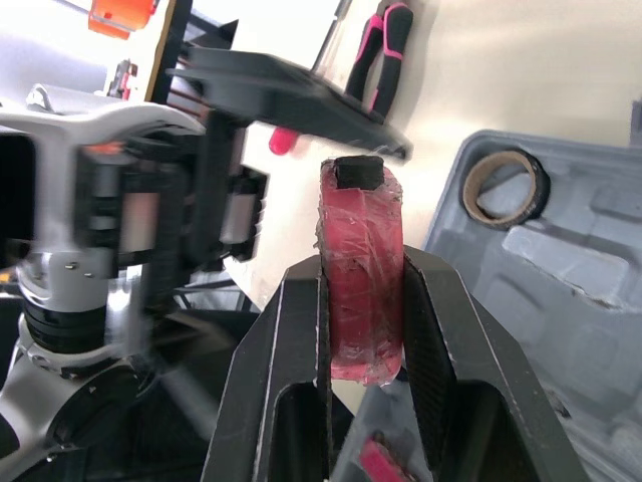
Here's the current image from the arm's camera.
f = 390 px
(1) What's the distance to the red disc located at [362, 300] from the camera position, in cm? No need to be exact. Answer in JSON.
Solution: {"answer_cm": 8}
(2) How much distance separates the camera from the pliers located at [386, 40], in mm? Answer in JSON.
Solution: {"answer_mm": 279}
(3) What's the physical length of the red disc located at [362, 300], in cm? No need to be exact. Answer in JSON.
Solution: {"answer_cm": 5}
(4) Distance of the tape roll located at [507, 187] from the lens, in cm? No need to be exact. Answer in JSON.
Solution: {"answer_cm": 20}
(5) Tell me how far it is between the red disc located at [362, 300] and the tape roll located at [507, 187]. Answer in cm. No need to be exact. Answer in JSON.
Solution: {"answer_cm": 15}
